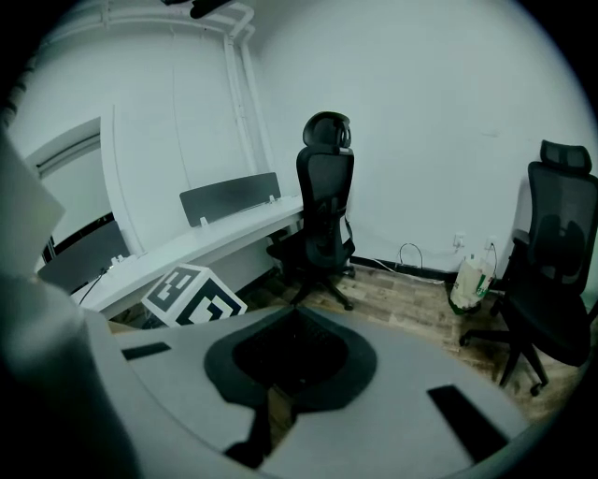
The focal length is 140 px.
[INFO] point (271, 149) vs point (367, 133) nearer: point (367, 133)
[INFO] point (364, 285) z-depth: 107 centimeters
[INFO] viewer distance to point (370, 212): 105 centimeters
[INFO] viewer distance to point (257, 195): 112 centimeters
